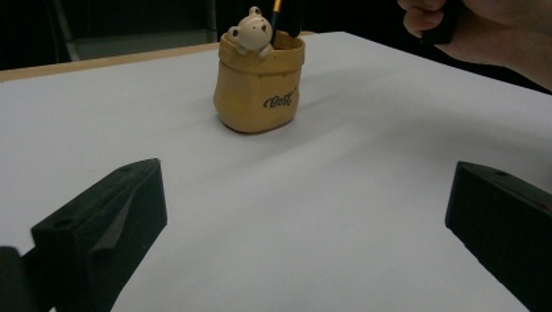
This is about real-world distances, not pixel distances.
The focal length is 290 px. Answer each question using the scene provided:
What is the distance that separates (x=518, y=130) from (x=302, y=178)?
0.281 metres

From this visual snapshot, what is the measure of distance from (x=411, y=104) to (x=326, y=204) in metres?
0.229

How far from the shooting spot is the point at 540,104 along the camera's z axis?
389 millimetres

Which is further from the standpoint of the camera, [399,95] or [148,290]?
[399,95]

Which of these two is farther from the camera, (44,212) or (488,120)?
(488,120)

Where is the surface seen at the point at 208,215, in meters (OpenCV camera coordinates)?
(-0.045, 0.039, 0.190)

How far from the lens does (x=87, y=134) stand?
0.252m

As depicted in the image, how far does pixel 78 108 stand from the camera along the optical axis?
28.7 centimetres

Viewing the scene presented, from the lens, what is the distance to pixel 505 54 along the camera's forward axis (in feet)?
0.716

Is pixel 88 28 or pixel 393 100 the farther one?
pixel 88 28

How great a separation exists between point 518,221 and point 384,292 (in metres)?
0.109

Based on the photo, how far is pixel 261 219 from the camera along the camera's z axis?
192mm

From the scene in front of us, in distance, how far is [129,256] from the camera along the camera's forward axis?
68 mm

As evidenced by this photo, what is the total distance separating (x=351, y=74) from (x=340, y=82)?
0.136 ft

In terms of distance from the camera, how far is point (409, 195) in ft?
0.736

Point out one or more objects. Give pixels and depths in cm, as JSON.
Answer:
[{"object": "holder", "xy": [257, 90], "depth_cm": 24.6}]

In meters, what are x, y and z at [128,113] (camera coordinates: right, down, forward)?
(-0.149, -0.042, 0.287)

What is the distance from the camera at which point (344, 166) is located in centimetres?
24.7
